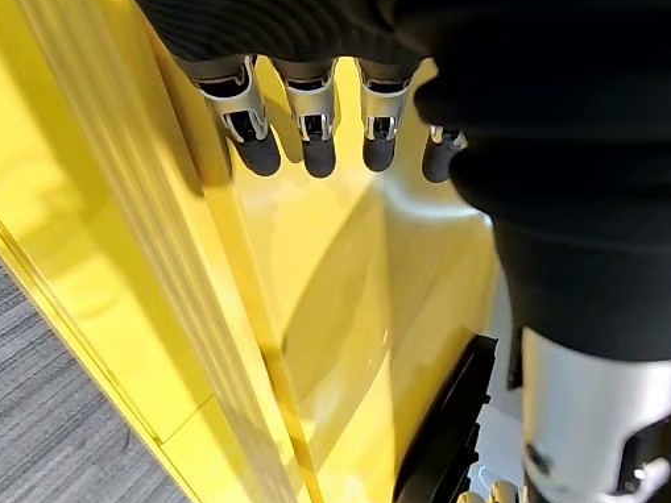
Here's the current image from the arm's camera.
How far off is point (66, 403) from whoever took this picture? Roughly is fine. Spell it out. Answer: Sixty-three centimetres.
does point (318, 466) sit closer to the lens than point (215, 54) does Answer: Nope.
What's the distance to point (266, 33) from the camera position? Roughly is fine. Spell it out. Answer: Eight centimetres.
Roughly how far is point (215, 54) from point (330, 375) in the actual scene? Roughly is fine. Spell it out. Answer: Twenty-one centimetres.
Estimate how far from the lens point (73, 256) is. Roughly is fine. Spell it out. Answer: Forty-two centimetres.
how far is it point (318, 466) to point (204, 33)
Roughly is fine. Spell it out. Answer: Twenty-eight centimetres.
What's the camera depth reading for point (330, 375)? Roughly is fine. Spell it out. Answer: Twenty-six centimetres.
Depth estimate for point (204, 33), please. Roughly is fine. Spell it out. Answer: Eight centimetres.
